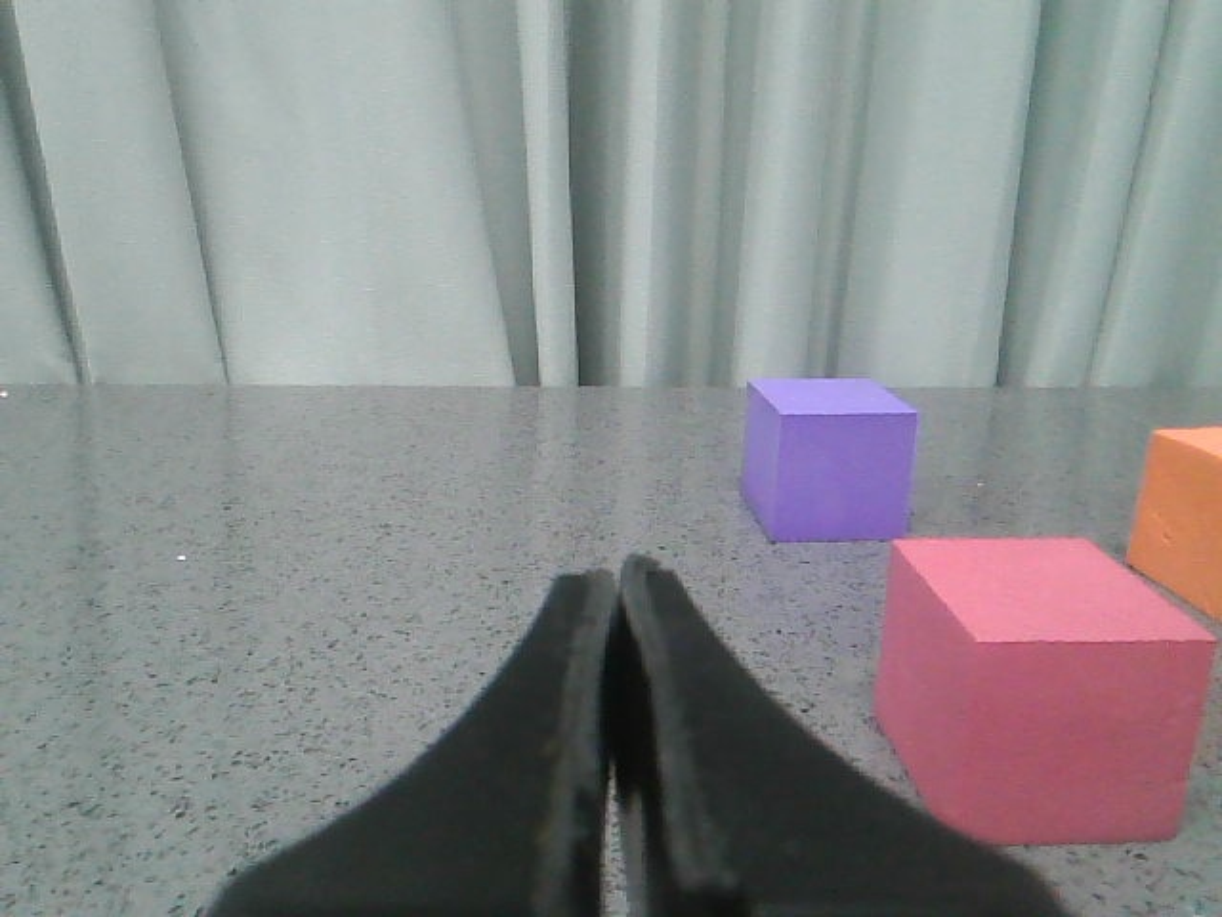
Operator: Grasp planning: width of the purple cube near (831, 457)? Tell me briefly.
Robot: 3.1 in wide.
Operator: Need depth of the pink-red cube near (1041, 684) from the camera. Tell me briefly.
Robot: Maybe 8.9 in.
